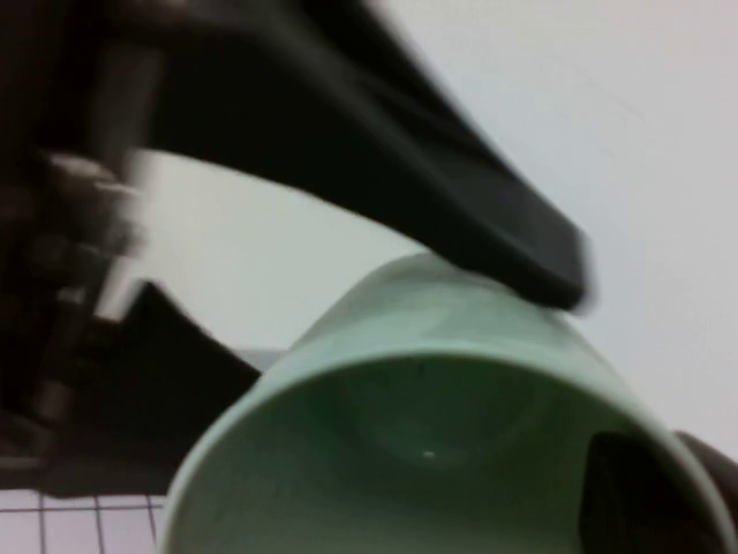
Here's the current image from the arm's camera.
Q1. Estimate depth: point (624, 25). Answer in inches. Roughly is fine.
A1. 20 in

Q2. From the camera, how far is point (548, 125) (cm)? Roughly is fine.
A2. 53 cm

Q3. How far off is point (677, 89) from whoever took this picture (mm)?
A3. 506 mm

